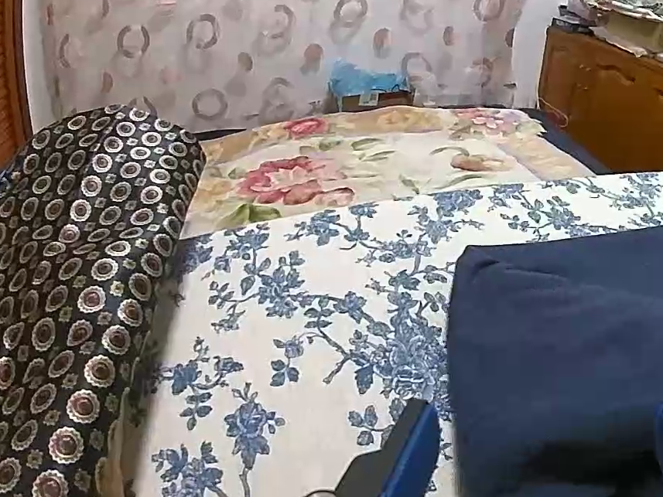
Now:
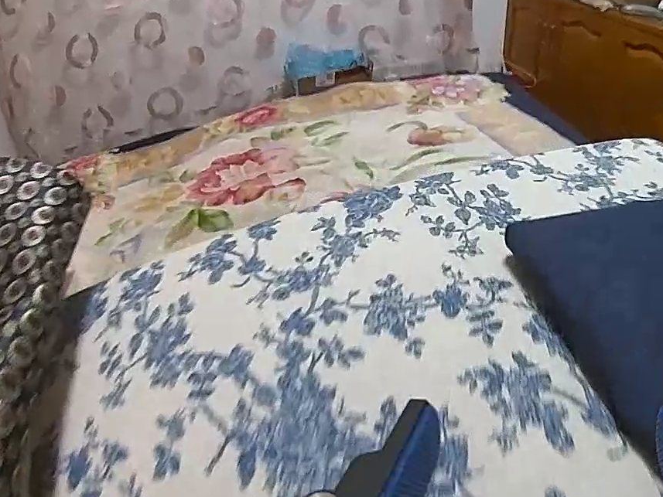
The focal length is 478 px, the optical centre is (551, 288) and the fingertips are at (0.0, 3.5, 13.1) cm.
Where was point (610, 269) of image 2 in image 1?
[643, 284]
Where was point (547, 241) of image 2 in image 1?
[589, 255]
